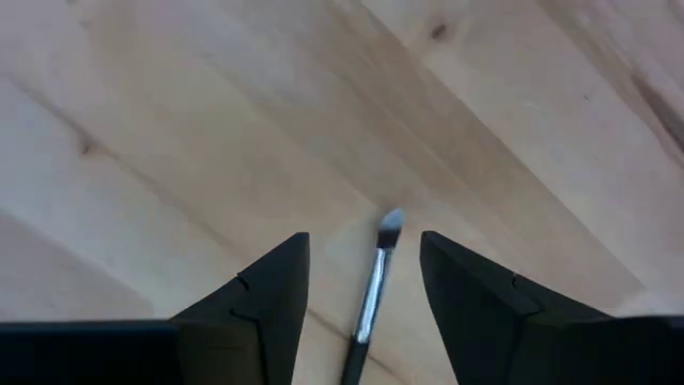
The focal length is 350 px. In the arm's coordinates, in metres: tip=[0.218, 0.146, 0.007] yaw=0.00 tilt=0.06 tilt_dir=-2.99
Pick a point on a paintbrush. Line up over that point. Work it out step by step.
Paintbrush: at (392, 219)
Spot straight below the gripper: (372, 222)
Error right in the picture ≈ 0.007 m
Error up in the picture ≈ 0.002 m
Picture right, in the arm's axes = (cos(yaw), sin(yaw)) = (cos(0.00), sin(0.00)) = (1.000, 0.000)
Picture up, in the arm's axes = (-sin(yaw), cos(yaw)) = (0.000, 1.000)
Move = error right * picture right + error up * picture up = 0.007 * (1.000, 0.000) + 0.002 * (0.000, 1.000) = (0.007, 0.002) m
Target = tip + move = (0.218, 0.146) + (0.007, 0.002) = (0.225, 0.148) m
Length of the move = sqrt(0.007^2 + 0.002^2) = 0.007 m
Lined up before the move (within 0.02 m)? 0.007 < 0.02, so yes
